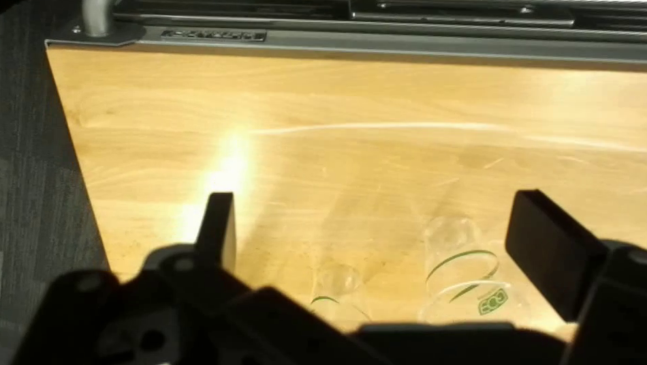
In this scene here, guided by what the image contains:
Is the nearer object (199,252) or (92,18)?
(199,252)

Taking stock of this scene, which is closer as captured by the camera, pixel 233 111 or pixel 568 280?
pixel 568 280

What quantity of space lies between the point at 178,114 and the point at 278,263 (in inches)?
7.65

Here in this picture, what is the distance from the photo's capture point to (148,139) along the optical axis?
1.508 ft

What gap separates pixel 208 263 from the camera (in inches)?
4.38

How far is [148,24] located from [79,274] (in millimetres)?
379

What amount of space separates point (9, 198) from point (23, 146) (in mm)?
235

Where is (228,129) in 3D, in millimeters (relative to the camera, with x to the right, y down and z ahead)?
(-87, -48, 451)

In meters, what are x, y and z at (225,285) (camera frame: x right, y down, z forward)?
(-0.020, 0.022, 0.103)

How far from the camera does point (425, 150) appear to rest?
460 millimetres

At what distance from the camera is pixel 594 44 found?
43.3cm

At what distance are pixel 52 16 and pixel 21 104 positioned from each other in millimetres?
302

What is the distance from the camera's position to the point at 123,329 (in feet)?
0.34

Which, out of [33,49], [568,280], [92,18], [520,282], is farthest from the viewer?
[33,49]

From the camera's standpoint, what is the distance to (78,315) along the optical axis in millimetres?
91

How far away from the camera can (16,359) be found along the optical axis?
3.12 inches

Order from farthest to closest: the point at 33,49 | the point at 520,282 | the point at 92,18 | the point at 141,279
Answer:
the point at 33,49 → the point at 520,282 → the point at 92,18 → the point at 141,279

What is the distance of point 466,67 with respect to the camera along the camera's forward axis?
412 mm

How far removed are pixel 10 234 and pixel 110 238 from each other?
1.43m

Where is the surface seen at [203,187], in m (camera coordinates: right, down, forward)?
(-0.121, 0.006, 0.493)

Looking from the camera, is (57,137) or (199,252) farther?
(57,137)

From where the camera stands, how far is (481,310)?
0.53 meters

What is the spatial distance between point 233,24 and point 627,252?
37.6cm
